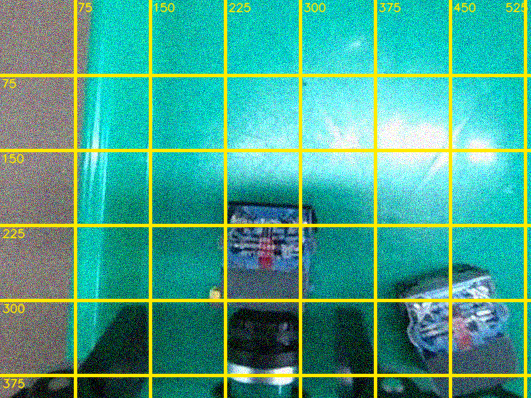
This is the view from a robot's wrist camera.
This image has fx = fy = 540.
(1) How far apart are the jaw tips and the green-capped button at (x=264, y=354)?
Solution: Roughly 3.4 cm.
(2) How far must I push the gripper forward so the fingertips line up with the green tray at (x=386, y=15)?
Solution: Roughly 7.8 cm.
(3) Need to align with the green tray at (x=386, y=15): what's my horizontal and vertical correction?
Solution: Right: 5.8 cm, up: 10.6 cm.
